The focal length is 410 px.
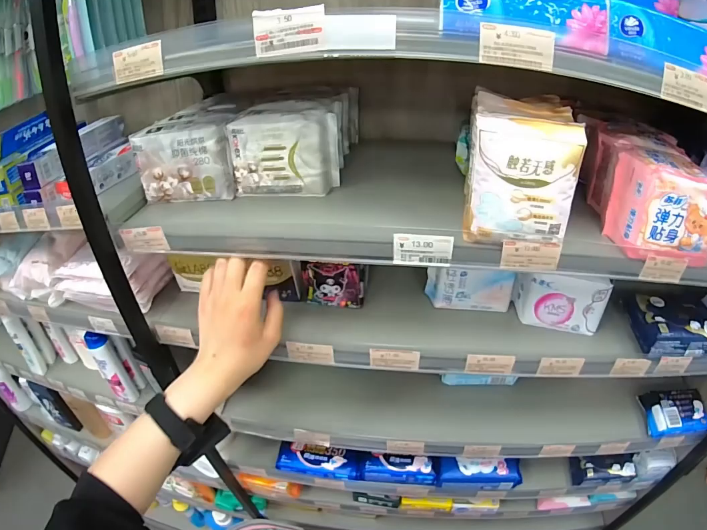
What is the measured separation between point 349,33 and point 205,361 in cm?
32.5

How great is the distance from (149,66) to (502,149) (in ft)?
0.992

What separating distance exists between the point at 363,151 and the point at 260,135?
0.659 feet

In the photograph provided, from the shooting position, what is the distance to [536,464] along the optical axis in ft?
2.200

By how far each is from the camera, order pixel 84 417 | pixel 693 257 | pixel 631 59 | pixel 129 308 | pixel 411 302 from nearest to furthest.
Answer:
pixel 631 59 → pixel 693 257 → pixel 129 308 → pixel 411 302 → pixel 84 417

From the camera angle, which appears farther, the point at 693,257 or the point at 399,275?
the point at 399,275

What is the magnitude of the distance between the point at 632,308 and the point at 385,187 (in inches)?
14.01

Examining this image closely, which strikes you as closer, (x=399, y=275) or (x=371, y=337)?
(x=371, y=337)

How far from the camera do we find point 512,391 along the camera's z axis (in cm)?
61.1

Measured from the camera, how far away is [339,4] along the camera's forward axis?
515mm

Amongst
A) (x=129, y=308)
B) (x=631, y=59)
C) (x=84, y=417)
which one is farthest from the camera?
(x=84, y=417)

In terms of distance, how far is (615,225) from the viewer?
34.5 cm

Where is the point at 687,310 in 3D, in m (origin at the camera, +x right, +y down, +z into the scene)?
(0.440, 0.056, 0.407)

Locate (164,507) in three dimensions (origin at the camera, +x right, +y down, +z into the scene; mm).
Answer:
(-727, 894, 1223)

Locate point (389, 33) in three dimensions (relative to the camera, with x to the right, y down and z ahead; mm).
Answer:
(23, -165, 257)

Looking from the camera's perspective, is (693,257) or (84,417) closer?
(693,257)

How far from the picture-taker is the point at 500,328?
476 millimetres

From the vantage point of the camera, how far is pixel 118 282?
422mm

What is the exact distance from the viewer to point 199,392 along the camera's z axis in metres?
0.368

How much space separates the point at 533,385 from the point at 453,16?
569mm

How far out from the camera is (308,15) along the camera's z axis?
0.850ft

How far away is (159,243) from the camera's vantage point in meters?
0.396

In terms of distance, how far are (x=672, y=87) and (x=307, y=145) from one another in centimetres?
34.7
